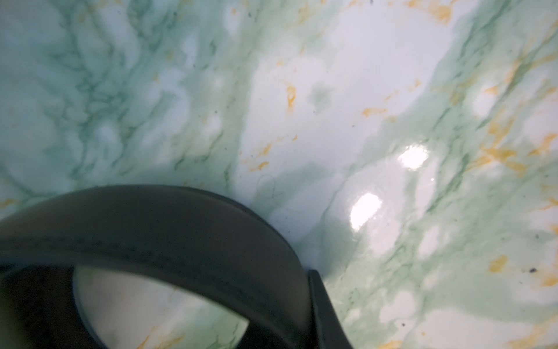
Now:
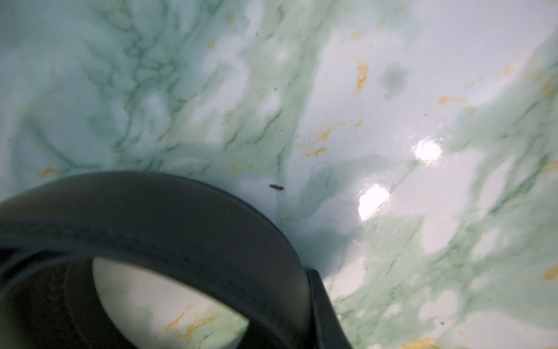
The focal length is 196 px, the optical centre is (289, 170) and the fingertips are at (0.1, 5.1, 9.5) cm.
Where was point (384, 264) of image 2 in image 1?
[338, 269]
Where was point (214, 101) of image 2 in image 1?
[161, 126]
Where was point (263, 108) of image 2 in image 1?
[206, 129]
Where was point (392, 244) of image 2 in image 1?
[343, 249]
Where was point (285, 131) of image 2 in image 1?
[229, 149]
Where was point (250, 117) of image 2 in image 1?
[195, 139]
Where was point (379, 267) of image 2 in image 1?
[334, 273]
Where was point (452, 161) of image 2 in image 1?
[383, 166]
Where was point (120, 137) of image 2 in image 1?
[76, 165]
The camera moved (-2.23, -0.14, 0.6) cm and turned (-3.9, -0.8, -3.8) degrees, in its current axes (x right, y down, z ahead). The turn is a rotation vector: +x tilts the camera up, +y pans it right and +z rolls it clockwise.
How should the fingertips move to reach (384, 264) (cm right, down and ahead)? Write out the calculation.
Match in image 1: (338, 269)
Lens distortion: small
With the camera's turn undone = (338, 269) rotated by (3.9, 0.8, 3.8) degrees = (333, 256)
Disparity in x = 333 - 384 = -51 px
Pixels from centre = 333 - 289 = 44 px
Depth = (focal length * move right - pixels from centre * move ahead) / disparity = (196 * (-2.23) - 44 * 0.6) / (-51) = (-437.08 - 26.4) / (-51) = -463.48 / (-51) = 9.1 cm
Right of the camera ≈ 4.4 cm
Down from the camera ≈ 4.1 cm
Offset = (right, down, depth) - fingertips = (4.4, 4.1, 9.1) - (0.1, 5.1, 9.5) = (4.3, -1.0, -0.4) cm
Between the fingers? maybe
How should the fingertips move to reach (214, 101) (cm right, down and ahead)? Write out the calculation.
Match in image 1: (161, 126)
Lens distortion: small
With the camera's turn undone = (161, 126) rotated by (3.9, 0.8, 3.8) degrees = (166, 104)
Disparity in x = 166 - 214 = -48 px
Pixels from centre = 166 - 289 = -123 px
Depth = (focal length * move right - pixels from centre * move ahead) / disparity = (196 * (-2.23) - (-123) * 0.6) / (-48) = (-437.08 - (-73.8)) / (-48) = -363.28 / (-48) = 7.6 cm
Right of the camera ≈ -2.9 cm
Down from the camera ≈ -2.5 cm
Offset = (right, down, depth) - fingertips = (-2.9, -2.5, 7.6) - (0.1, 5.1, 9.5) = (-3.0, -7.6, -1.9) cm
Between the fingers? no
